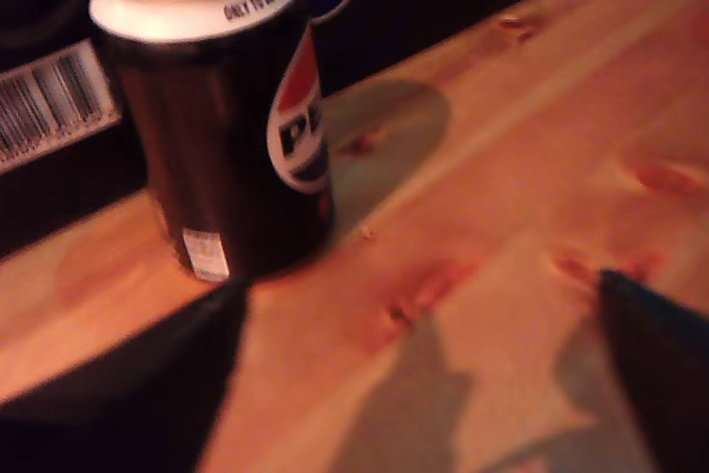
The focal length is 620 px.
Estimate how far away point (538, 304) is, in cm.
22.2
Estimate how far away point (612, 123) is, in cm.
30.3
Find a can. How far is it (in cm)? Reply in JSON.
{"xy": [198, 4], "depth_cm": 16.4}
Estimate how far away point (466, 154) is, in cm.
28.8
